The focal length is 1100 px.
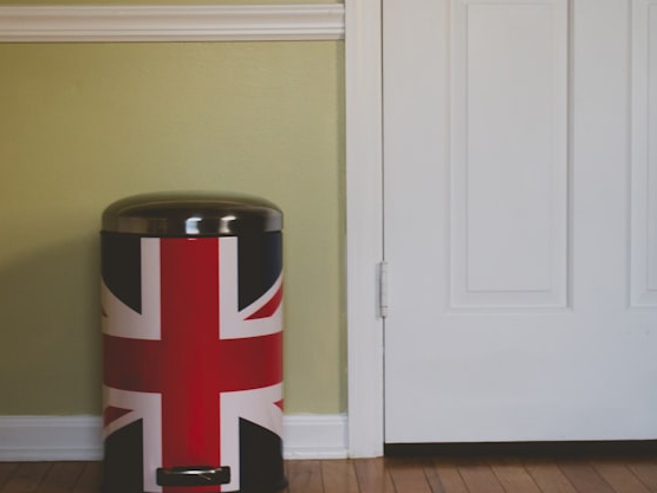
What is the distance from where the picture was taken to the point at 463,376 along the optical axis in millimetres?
2539

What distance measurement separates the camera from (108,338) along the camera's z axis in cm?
228

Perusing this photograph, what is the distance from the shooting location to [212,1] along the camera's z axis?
2.49 metres

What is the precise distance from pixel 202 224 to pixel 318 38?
58cm

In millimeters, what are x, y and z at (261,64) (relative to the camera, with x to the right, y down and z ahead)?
(-152, -414, 2504)

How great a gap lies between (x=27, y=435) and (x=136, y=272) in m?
0.59

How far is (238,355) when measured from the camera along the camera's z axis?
7.32ft

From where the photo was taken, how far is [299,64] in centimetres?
251

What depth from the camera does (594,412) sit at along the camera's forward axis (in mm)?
2544

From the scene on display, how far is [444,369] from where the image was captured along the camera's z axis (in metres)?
2.54

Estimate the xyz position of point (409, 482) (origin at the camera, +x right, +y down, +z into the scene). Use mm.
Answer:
(172, 502, 2347)

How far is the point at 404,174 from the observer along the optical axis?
99.0 inches

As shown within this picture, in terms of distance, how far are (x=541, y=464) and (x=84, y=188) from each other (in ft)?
3.96

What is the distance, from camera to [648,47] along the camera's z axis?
250cm

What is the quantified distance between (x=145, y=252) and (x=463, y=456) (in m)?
0.89

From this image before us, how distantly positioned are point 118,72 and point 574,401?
1.29 meters

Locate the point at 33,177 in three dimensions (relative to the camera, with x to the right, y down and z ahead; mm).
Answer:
(-668, -156, 2510)

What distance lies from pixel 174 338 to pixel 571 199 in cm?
96
